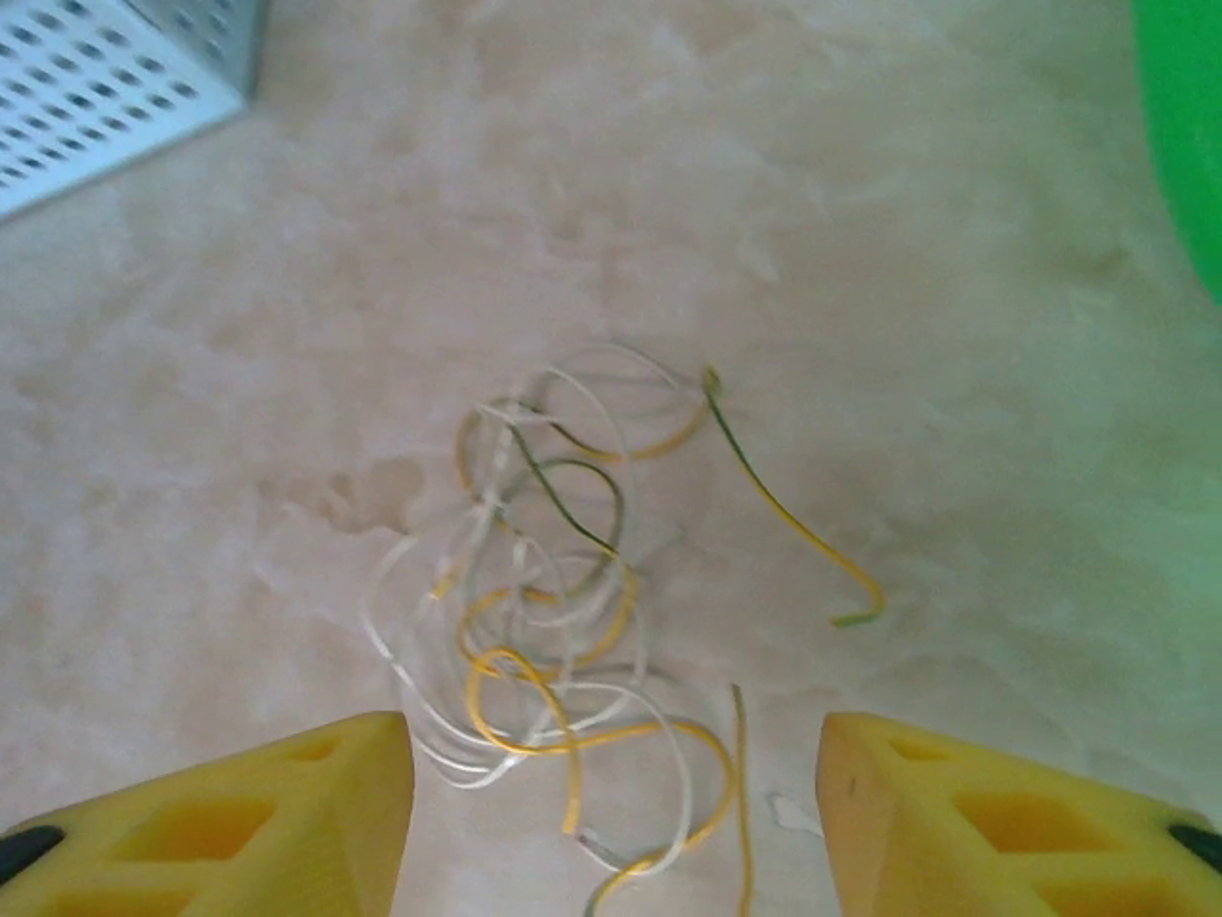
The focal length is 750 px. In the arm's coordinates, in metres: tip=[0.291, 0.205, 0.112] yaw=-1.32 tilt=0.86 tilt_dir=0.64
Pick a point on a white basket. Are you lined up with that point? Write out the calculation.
White basket: at (107, 81)
Where the gripper would land if lowered vertically: (784, 736)
Gap right in the picture ≈ -0.258 m
Gap up in the picture ≈ 0.262 m
Picture right, in the arm's axes = (cos(yaw), sin(yaw)) = (cos(-1.32), sin(-1.32)) = (0.248, -0.969)
Picture up, in the arm's axes = (-sin(yaw), cos(yaw)) = (0.969, 0.248)
Move = gap right * picture right + gap up * picture up = -0.258 * (0.248, -0.969) + 0.262 * (0.969, 0.248) = (0.190, 0.315) m
New position = tip + move = (0.291, 0.205) + (0.190, 0.315) = (0.481, 0.520) m
Length of the move = sqrt(0.190^2 + 0.315^2) = 0.368 m
Lined up (within 0.02 m)? 0.368 >= 0.02, so no
